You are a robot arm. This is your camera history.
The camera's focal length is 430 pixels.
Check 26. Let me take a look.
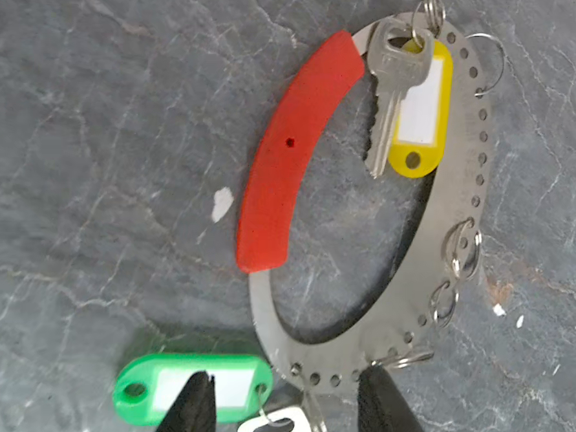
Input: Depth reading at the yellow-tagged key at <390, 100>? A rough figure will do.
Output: 156 mm
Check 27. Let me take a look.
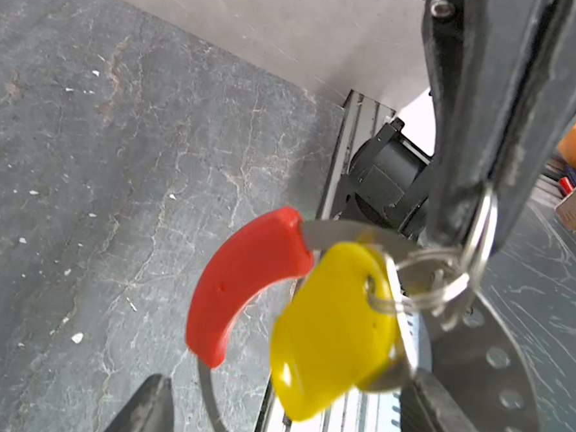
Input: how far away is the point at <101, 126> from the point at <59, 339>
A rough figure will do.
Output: 233 mm
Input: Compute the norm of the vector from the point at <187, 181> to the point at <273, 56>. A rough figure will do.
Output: 341 mm
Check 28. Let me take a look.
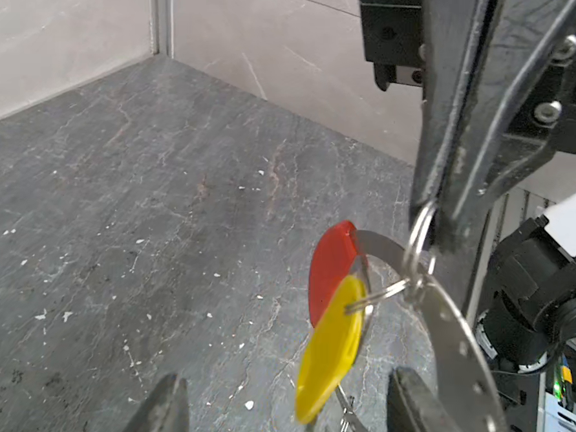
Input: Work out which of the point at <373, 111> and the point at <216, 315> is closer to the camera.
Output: The point at <216, 315>
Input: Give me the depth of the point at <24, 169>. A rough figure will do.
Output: 598 mm
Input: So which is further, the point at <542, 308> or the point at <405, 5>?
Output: The point at <542, 308>
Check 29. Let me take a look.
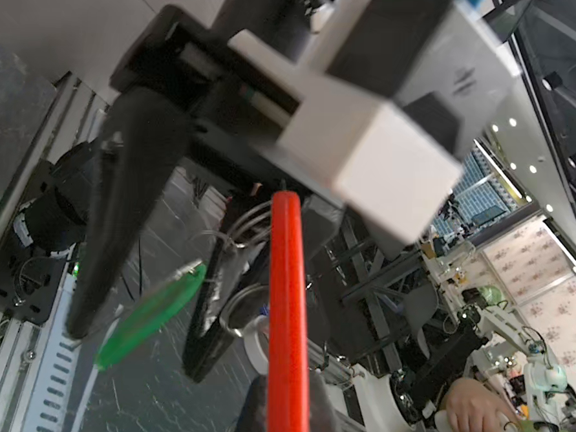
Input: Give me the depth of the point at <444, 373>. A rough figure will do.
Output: 950 mm
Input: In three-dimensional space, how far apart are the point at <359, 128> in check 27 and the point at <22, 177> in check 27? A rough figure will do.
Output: 450 mm
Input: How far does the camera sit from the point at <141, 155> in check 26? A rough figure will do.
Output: 130 mm
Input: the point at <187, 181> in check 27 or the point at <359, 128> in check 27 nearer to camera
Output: The point at <187, 181> in check 27
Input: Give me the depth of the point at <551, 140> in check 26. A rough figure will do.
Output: 197 mm
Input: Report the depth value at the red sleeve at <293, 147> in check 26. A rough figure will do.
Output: 143 mm
